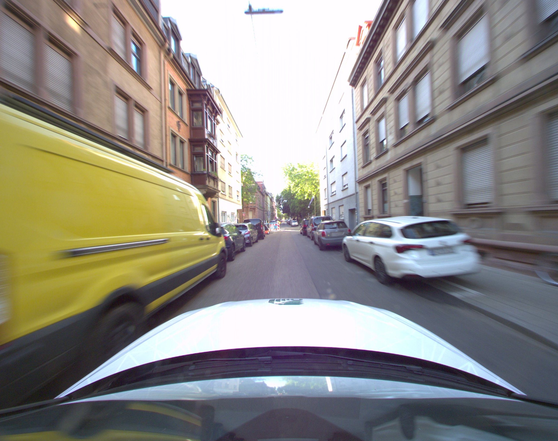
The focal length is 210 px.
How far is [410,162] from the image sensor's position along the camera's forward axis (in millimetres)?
9026

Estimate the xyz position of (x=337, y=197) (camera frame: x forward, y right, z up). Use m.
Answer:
(21.73, 5.68, 2.22)

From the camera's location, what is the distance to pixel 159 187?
319 cm

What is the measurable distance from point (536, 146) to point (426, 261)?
3672mm

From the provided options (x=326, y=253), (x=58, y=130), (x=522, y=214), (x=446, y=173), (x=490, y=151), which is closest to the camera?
(x=58, y=130)

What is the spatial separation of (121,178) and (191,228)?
5.98 ft

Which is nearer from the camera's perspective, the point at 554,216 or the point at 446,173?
the point at 554,216

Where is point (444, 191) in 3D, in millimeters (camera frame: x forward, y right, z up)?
(7251, 5618, 960)

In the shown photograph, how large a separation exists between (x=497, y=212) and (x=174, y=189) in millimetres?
7757

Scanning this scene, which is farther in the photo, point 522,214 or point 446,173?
point 446,173

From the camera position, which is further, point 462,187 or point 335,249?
point 335,249

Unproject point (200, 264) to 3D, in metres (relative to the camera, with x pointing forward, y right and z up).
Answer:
(4.24, -1.68, -0.90)

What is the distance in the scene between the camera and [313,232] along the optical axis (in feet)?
42.4

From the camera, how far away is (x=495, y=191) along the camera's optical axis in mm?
5486

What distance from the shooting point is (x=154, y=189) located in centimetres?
302

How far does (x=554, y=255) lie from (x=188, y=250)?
7214 mm

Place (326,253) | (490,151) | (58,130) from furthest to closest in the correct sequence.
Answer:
(326,253) → (490,151) → (58,130)

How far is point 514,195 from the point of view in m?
5.06

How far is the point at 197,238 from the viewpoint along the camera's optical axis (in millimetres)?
4271

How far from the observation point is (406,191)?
9553 millimetres

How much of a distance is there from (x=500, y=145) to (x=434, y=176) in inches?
94.3

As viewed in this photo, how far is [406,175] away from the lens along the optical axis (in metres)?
9.54

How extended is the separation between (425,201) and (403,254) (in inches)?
204
